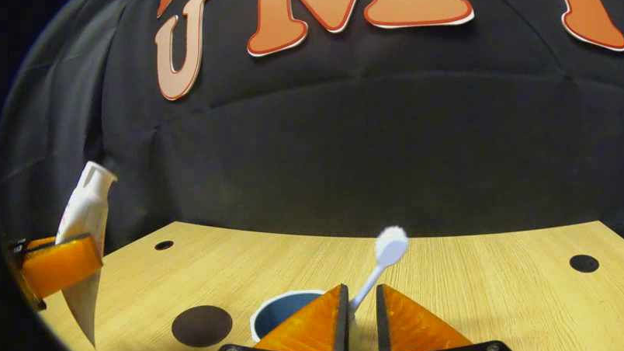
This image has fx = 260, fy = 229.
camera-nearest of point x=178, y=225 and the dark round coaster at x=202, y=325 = The dark round coaster at x=202, y=325
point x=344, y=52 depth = 33.1 cm
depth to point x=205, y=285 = 35.5 cm
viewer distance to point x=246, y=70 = 41.6 cm
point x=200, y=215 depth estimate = 66.1 cm
